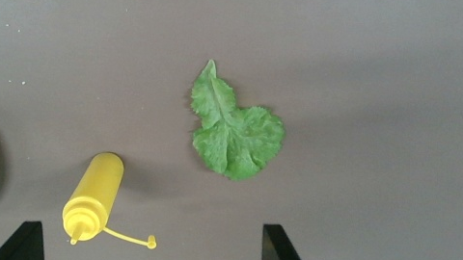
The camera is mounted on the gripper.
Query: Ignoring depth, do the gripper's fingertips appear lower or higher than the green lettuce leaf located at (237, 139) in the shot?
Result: In the shot, the gripper's fingertips appear lower than the green lettuce leaf located at (237, 139).
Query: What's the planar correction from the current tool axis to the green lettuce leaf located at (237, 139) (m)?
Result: You'd move 0.091 meters right and 0.038 meters down.
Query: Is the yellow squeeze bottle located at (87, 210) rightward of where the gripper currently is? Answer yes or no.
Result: No
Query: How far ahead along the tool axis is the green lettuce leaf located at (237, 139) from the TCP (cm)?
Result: 34.3 centimeters in the pointing direction.
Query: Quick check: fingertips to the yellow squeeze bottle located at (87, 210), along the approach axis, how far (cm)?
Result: 21.0 centimeters ahead.
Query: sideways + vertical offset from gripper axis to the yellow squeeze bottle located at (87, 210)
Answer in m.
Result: Go 0.083 meters left and 0.081 meters down.
